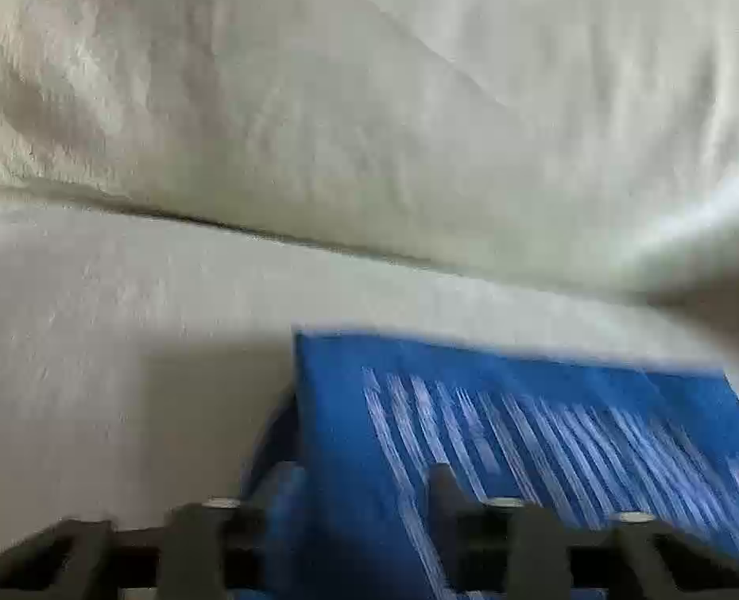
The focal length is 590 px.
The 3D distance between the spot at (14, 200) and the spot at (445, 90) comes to 0.404 m.
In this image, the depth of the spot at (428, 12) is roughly 0.444 m.
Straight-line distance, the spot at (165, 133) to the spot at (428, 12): 0.239 m.
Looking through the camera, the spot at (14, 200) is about 0.484 m away.
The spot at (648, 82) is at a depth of 0.505 m.
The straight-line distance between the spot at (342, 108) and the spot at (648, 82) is 0.298 m.
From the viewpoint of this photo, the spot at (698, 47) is 0.502 m away.
